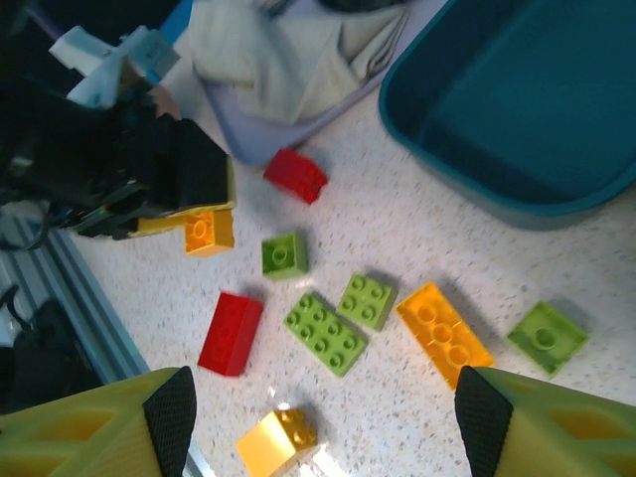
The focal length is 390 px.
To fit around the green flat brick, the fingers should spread 1.3 inches.
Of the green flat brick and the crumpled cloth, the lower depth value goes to the green flat brick.
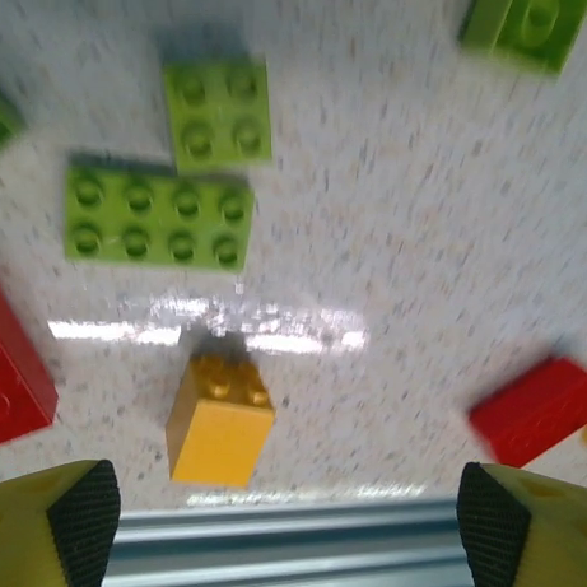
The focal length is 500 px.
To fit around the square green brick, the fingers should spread 1.2 inches.
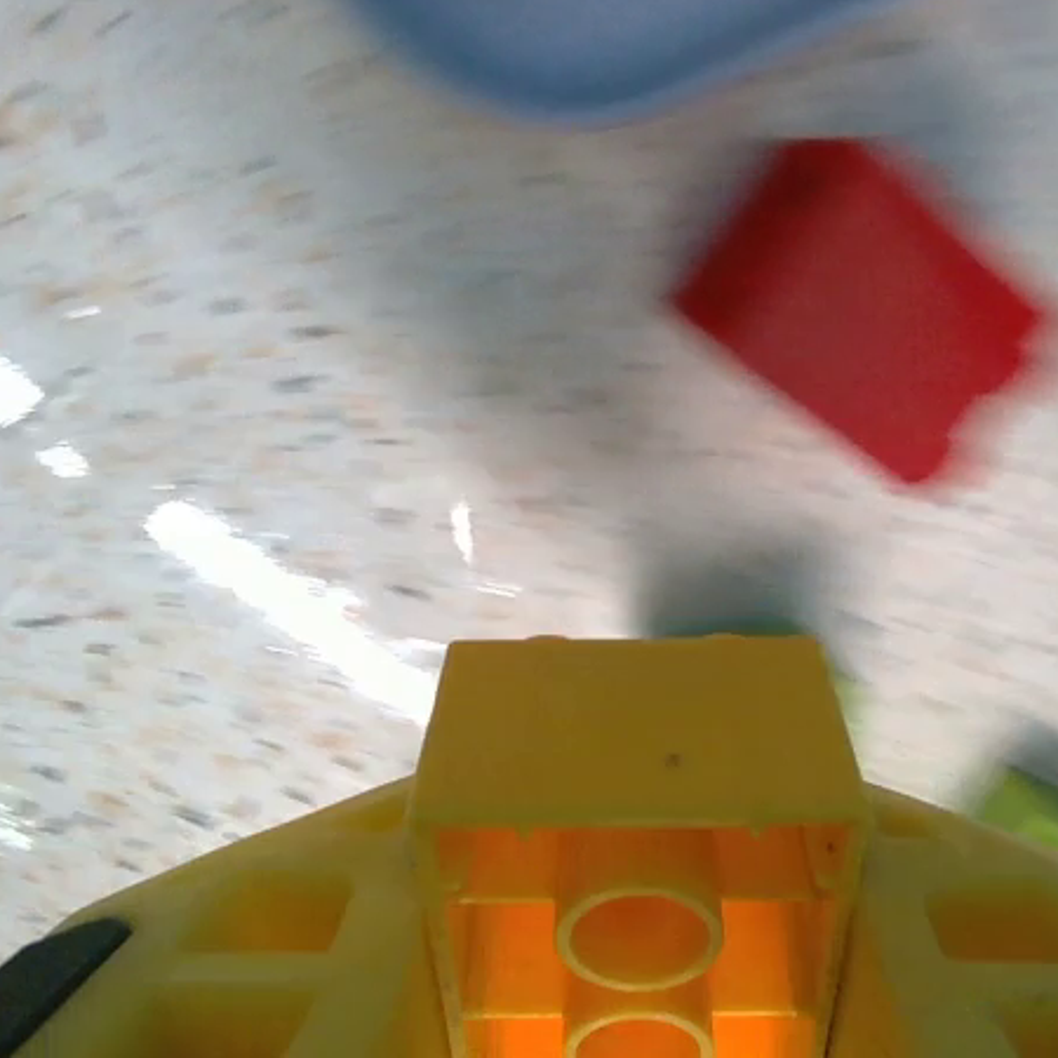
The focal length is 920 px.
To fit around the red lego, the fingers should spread 1.1 inches.
